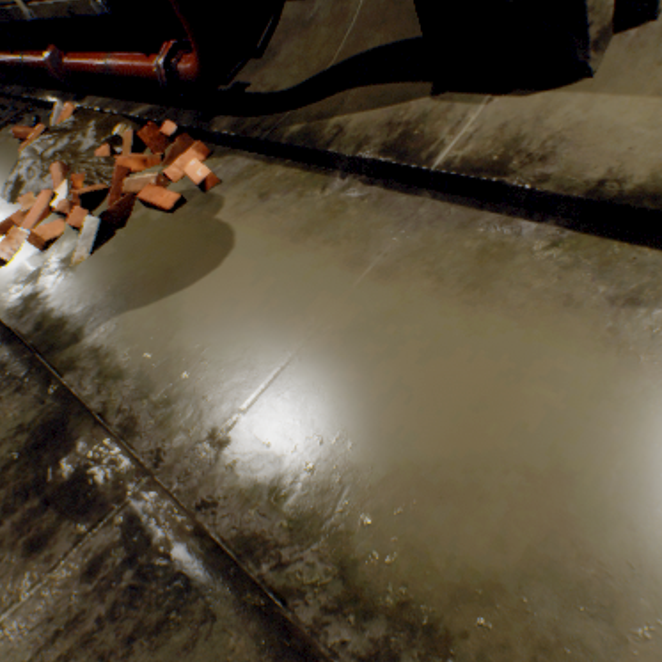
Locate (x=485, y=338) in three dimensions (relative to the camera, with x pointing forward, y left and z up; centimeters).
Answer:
(193, -53, -1)

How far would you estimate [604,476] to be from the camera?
1.52 meters

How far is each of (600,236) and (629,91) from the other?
27.4 inches

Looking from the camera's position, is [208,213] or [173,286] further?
[208,213]

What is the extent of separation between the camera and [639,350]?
1.69 metres

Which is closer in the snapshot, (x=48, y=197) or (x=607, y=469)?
(x=607, y=469)

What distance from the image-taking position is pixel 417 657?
1.45m

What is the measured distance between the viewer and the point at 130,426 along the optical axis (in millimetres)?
2326

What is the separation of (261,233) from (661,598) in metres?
2.17

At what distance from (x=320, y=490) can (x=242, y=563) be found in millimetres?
303

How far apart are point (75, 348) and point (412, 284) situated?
5.51 feet

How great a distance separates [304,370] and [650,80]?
71.1 inches

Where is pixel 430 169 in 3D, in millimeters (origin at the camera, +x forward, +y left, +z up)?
(2455, -447, 732)

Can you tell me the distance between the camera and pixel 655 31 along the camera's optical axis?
221 centimetres

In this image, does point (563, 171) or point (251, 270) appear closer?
point (563, 171)

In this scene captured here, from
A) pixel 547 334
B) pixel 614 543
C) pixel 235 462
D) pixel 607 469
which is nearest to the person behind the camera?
pixel 614 543

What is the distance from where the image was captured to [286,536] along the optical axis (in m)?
1.77

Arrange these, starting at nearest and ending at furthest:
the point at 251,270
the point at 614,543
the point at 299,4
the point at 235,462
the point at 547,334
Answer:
the point at 614,543 < the point at 547,334 < the point at 235,462 < the point at 251,270 < the point at 299,4

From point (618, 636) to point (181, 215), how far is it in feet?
9.22

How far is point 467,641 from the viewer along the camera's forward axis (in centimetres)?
142

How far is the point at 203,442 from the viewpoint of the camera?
2129 millimetres

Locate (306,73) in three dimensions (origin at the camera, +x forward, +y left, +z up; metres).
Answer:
(3.49, 0.16, 1.66)

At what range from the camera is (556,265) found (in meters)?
2.01
